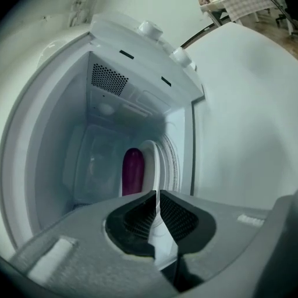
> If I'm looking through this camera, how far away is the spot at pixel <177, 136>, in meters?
0.157 m
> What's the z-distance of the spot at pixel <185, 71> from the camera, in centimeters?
12.9 cm
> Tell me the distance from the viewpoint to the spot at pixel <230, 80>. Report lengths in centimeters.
11.6 cm
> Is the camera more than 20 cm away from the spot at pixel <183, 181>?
no
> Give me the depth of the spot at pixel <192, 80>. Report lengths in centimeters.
14.1 cm
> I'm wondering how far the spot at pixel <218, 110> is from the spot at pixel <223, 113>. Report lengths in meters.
0.013 m
